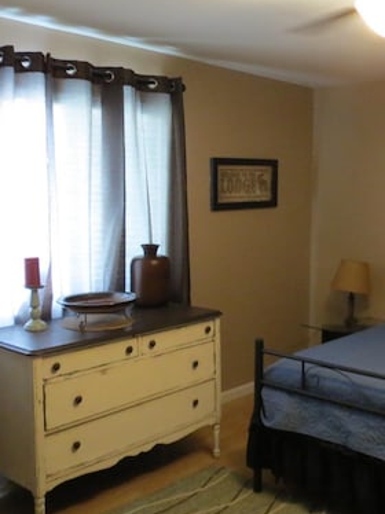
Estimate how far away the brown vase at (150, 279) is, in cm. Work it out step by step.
Edges: (150, 243), (150, 307)
Real size ≈ 36.0 cm
Apparent size = 307 − 243 = 64 px
Focal length ≈ 600 px
Distance = focal length × real size / apparent size = 600 × 36.0 / 64 = 337.5 cm
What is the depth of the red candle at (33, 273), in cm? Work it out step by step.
Edges: (31, 257), (33, 289)
Real size ≈ 14.7 cm
Apparent size = √((33 − 31)² + (289 − 257)²) = 32 px
Distance = focal length × real size / apparent size = 600 × 14.7 / 32 = 275.6 cm
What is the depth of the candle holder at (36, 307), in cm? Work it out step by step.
Edges: (35, 287), (35, 332)
Real size ≈ 21.1 cm
Apparent size = 332 − 287 = 45 px
Distance = focal length × real size / apparent size = 600 × 21.1 / 45 = 281.3 cm
